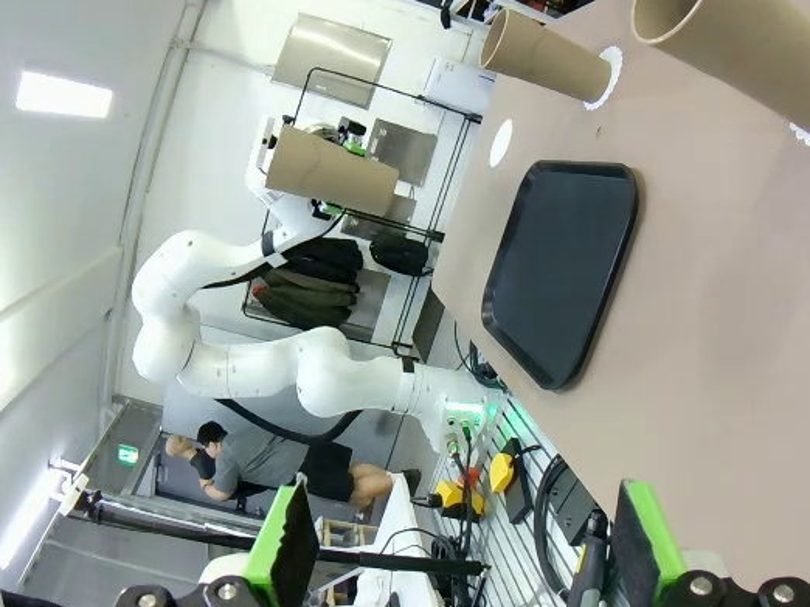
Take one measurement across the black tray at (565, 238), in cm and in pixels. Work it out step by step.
Actual size ≈ 26.5 cm
Opposite edges: (522, 366), (592, 163)
Apparent size = √((592 − 522)² + (366 − 163)²) = 215 px
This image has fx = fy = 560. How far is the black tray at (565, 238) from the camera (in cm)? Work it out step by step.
Distance from the camera = focal length × actual size / apparent size = 560 × 26.5 / 215 = 69.0 cm
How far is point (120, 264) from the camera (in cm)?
370.4
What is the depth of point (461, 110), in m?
4.098
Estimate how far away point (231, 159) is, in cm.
389.2
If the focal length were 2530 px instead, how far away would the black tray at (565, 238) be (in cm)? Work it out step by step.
Distance from the camera = focal length × actual size / apparent size = 2530 × 26.5 / 215 = 311.8 cm
